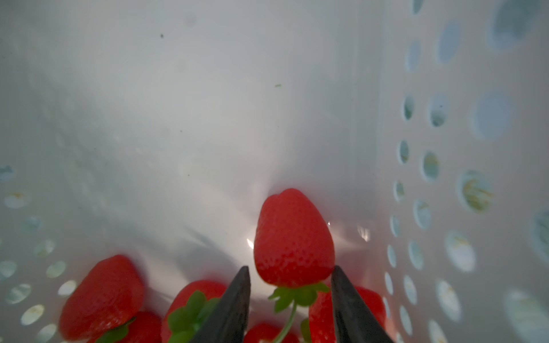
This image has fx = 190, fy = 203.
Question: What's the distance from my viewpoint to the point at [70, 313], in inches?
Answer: 4.5 in

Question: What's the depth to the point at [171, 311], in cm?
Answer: 11.6 cm

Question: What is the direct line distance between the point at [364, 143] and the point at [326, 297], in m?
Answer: 0.080 m

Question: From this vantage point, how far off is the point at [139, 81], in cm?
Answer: 9.6 cm

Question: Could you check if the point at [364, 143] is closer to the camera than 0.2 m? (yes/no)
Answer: Yes

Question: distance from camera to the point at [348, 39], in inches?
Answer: 3.2 in

